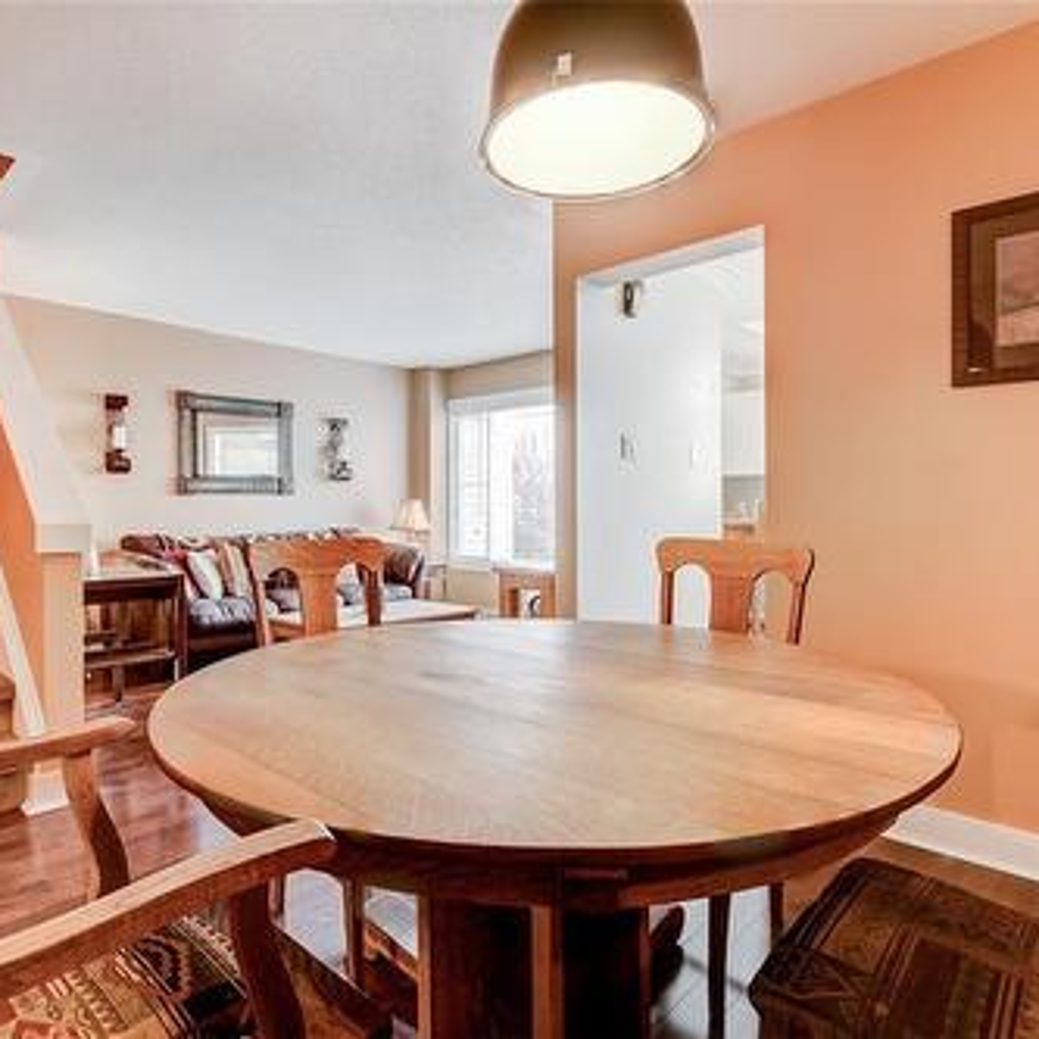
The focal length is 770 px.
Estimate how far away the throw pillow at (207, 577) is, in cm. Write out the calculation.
Edge pixels: (195, 550), (213, 599)
Physical size: about 33.5 cm
Apparent size = sqrt((213 - 195)^2 + (599 - 550)^2) = 52 px
Depth = focal length * physical size / apparent size = 770 * 33.5 / 52 = 496.1 cm
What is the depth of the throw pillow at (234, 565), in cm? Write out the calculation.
Edge pixels: (228, 539), (241, 597)
Physical size: about 38.8 cm
Apparent size = sqrt((241 - 228)^2 + (597 - 539)^2) = 59 px
Depth = focal length * physical size / apparent size = 770 * 38.8 / 59 = 506.4 cm
